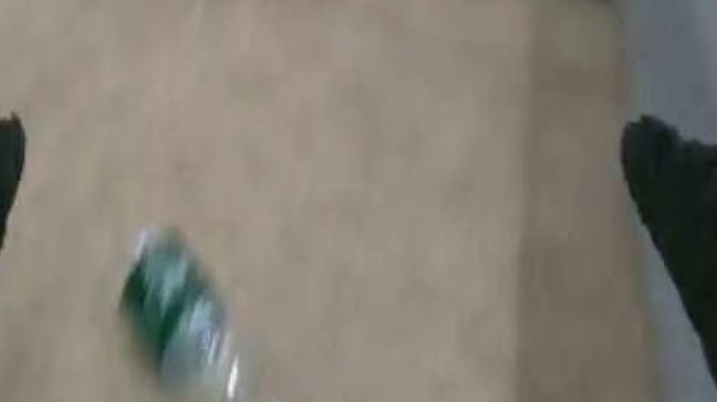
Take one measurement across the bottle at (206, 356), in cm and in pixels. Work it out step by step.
Physical size ~ 5.8 cm
Edges: (162, 381), (234, 341)
Apparent size = sqrt((234 - 162)**2 + (381 - 341)**2) = 82 px
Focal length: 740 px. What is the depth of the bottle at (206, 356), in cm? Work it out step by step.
Depth = focal length * physical size / apparent size = 740 * 5.8 / 82 = 52.3 cm
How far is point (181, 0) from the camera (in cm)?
96.8
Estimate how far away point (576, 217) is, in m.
0.788
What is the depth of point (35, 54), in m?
0.819
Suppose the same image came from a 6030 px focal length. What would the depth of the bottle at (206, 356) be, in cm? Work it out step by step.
Depth = focal length * physical size / apparent size = 6030 * 5.8 / 82 = 426.5 cm
